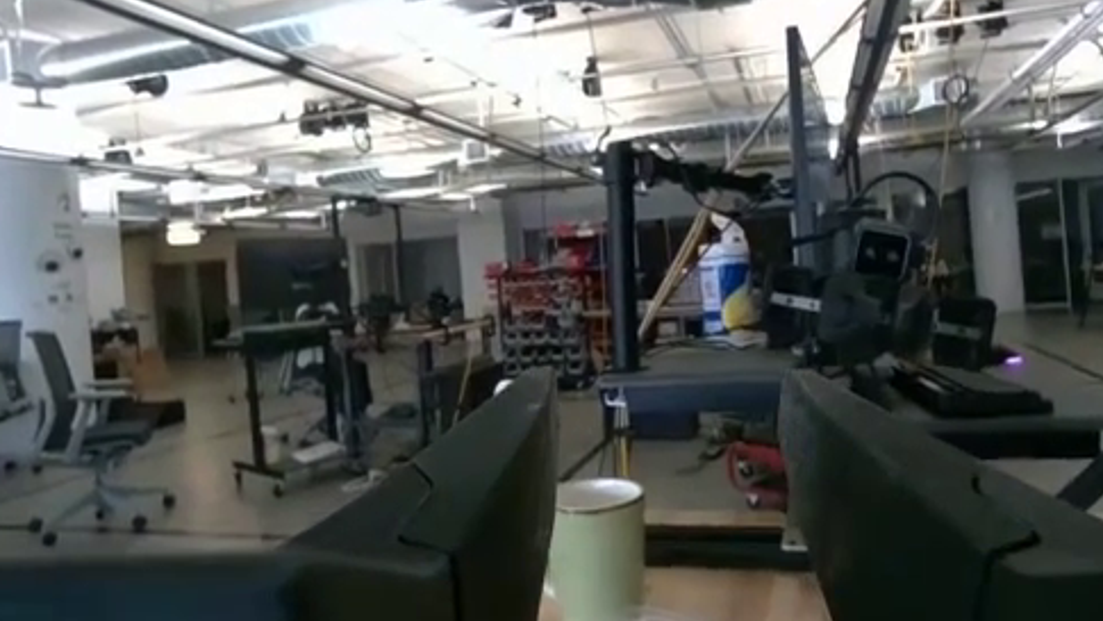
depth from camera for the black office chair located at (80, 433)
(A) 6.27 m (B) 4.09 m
B
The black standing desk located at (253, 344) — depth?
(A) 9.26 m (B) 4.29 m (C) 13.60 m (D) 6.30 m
B
